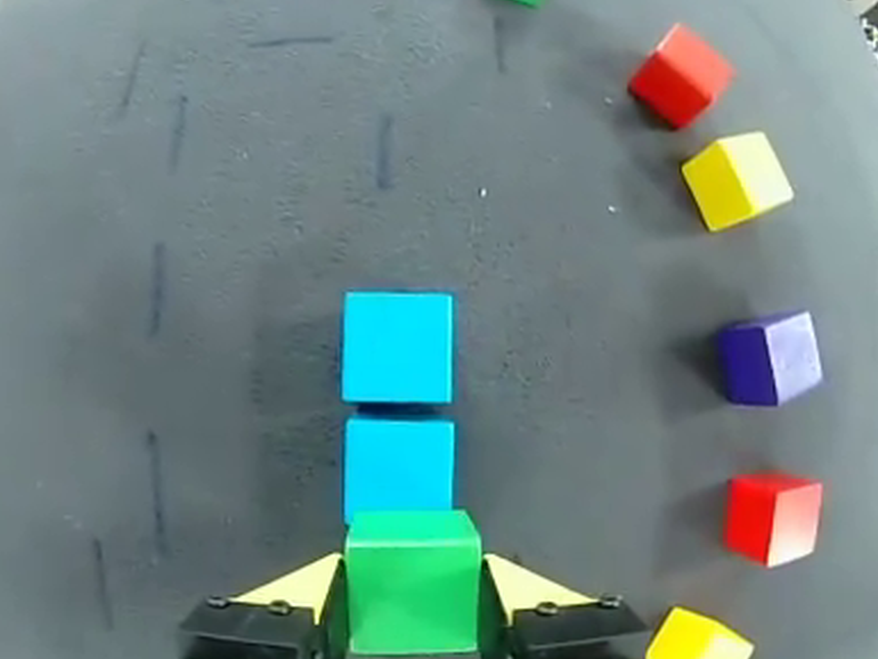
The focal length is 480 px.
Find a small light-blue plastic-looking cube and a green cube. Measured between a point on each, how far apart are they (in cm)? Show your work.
Small light-blue plastic-looking cube: at (397, 334), depth ≈ 13.0 cm
Green cube: at (413, 564), depth ≈ 9.8 cm
Difference in the image plane ≈ 5.2 cm
Depth difference = 13.0 - 9.8 = 3.2 cm
Distance = √(difference in the image plane² + depth difference²) = √(5.2² + 3.2²) = 6.1 cm
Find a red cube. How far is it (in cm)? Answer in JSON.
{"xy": [687, 74], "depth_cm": 13.5}
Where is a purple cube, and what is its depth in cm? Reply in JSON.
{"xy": [771, 359], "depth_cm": 13.4}
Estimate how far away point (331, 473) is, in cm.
15.9
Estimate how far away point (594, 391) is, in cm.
16.2
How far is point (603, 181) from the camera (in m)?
0.163
